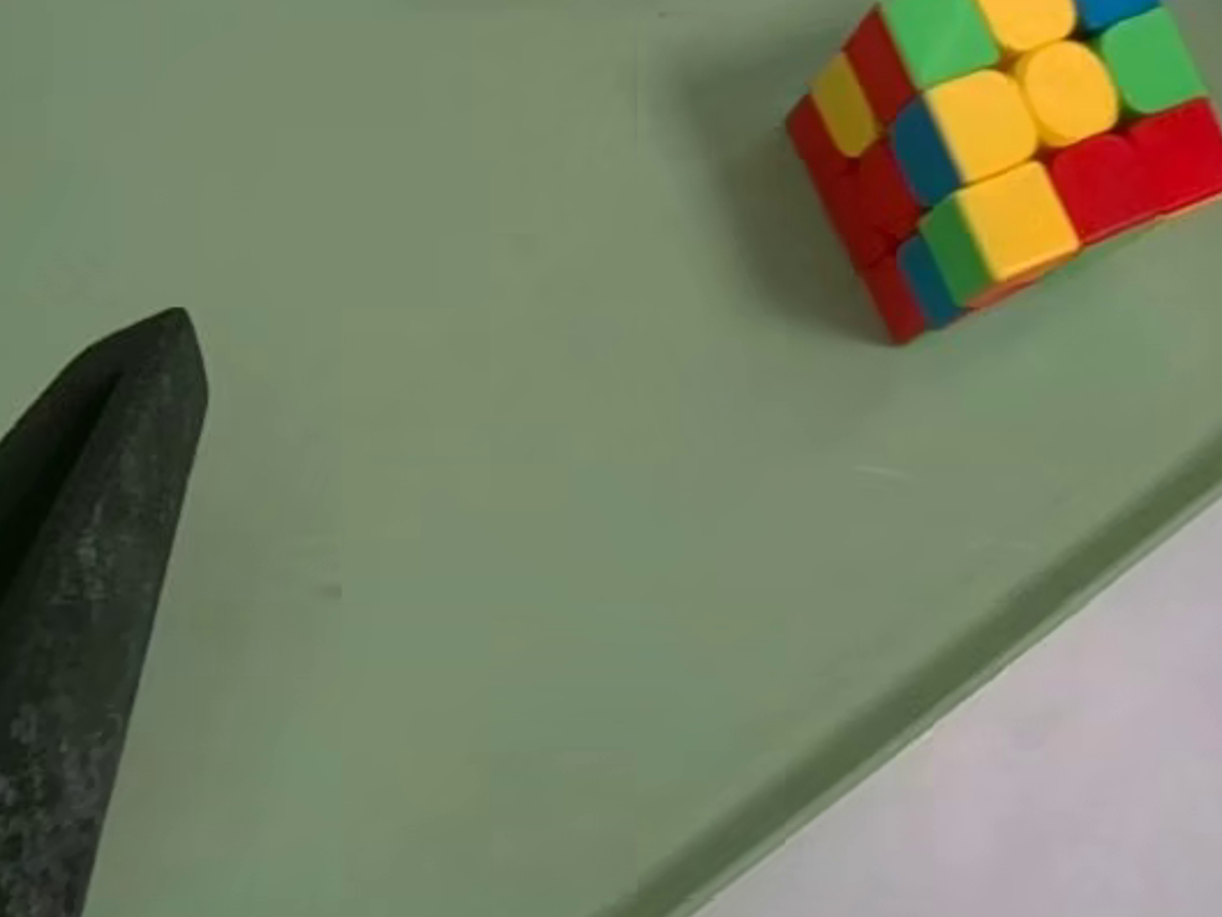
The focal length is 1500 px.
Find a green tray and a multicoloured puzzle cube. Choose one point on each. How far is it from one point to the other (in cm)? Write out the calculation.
Green tray: pixel (26, 49), depth ≈ 28.8 cm
Multicoloured puzzle cube: pixel (1001, 118), depth ≈ 26.5 cm
Offset in the image plane ≈ 18.4 cm
Depth offset = 28.8 - 26.5 = 2.3 cm
Straight-line distance = √(offset in the image plane² + depth offset²) = √(18.4² + 2.3²) = 18.5 cm
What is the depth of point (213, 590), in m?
0.280
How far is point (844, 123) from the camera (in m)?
0.292
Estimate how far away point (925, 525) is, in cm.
31.0
